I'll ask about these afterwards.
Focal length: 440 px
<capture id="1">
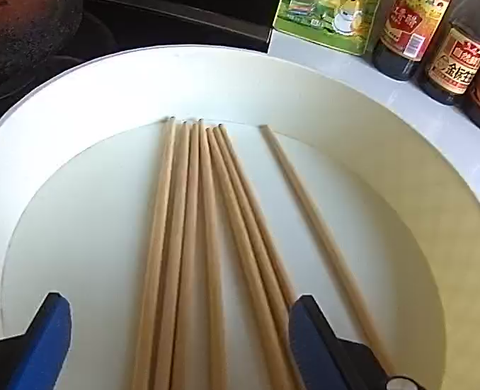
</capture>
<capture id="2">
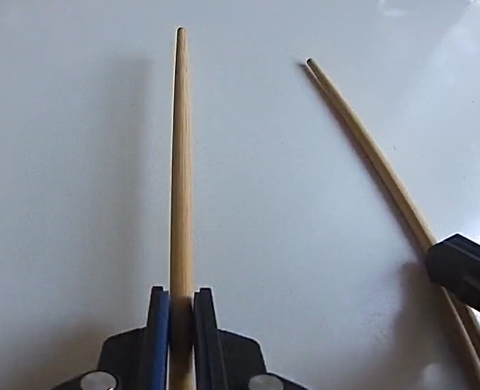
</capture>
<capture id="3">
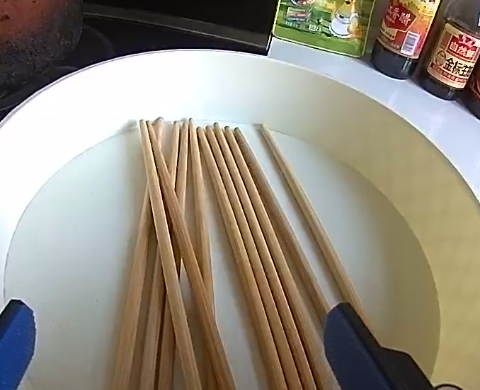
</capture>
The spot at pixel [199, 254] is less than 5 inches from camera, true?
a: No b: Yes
a
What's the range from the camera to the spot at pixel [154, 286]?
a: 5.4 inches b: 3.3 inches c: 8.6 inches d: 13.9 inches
c
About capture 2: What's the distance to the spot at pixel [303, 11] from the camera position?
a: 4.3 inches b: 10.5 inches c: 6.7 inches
b
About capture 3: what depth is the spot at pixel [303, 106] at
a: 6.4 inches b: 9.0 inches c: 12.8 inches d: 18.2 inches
c
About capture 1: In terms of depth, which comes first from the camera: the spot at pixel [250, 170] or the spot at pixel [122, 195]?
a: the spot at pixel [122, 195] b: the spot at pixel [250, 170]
a
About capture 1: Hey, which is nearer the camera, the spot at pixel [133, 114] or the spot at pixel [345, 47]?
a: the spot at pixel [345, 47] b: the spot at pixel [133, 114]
b
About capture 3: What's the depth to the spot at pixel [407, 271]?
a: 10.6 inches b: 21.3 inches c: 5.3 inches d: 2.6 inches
a
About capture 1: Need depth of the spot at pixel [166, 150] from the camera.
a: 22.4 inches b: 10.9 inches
b
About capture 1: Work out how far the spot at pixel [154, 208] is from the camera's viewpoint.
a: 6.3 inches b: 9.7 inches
b
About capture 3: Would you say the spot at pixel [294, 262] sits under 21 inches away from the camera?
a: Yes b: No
a
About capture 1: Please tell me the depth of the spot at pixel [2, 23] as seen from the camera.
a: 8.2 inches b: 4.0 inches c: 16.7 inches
a
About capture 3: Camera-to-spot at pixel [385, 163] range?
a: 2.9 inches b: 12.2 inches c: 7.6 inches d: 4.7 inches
b
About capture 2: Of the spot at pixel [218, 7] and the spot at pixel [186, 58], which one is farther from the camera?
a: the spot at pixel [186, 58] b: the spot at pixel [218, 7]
b
